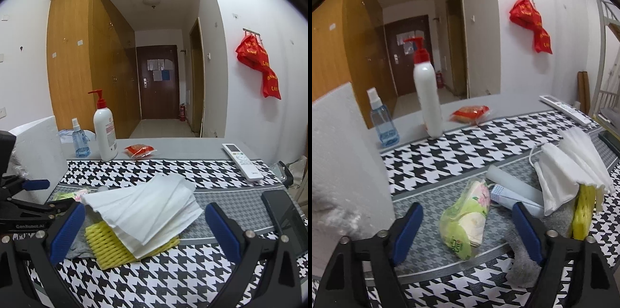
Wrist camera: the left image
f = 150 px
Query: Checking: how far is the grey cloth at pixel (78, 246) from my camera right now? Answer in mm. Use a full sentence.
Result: The grey cloth at pixel (78, 246) is at a depth of 149 millimeters.
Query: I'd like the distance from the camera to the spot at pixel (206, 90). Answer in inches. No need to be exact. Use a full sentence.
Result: The depth of the spot at pixel (206, 90) is 68 inches.
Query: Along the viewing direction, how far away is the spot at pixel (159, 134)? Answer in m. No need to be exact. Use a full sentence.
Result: Seen from the camera, the spot at pixel (159, 134) lies at a depth of 2.79 meters.
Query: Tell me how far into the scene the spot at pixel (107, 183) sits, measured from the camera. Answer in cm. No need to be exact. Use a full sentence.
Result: The range from the camera to the spot at pixel (107, 183) is 31 centimeters.
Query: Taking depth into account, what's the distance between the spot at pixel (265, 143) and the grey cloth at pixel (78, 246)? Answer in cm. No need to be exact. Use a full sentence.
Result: In the real scene, the spot at pixel (265, 143) and the grey cloth at pixel (78, 246) are separated by 171 centimeters, point to point.
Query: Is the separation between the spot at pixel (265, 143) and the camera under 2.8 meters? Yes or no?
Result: Yes.
